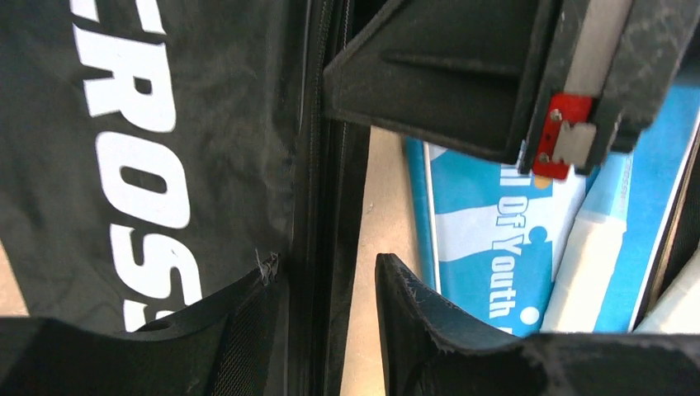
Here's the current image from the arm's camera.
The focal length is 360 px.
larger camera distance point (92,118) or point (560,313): point (560,313)
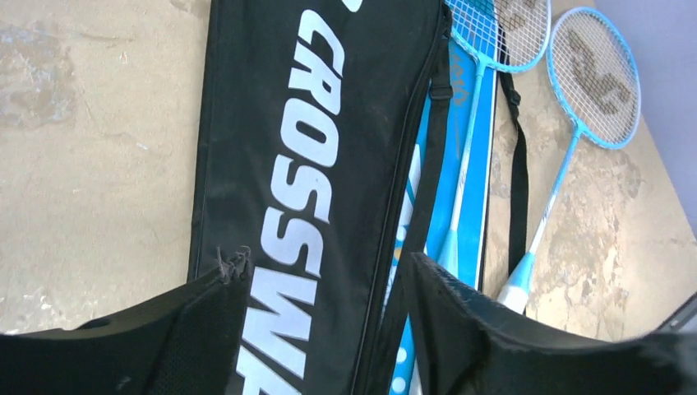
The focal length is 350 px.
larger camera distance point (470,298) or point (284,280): point (284,280)
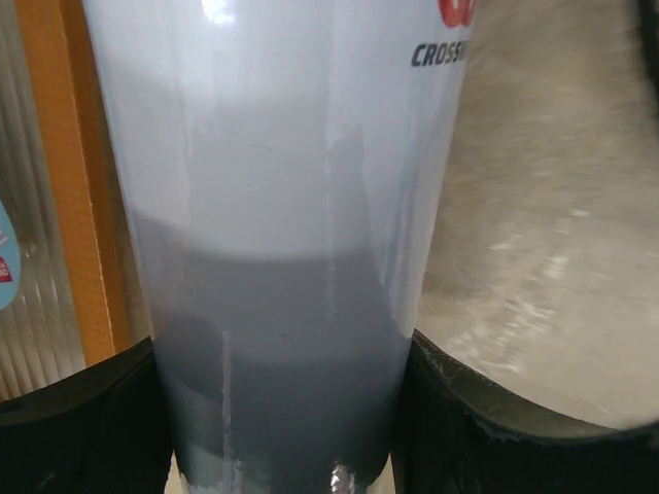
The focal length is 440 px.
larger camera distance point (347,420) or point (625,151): point (625,151)
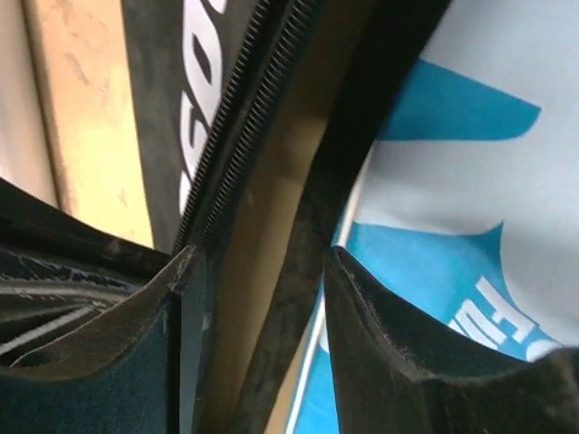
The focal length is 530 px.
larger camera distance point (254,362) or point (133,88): point (133,88)
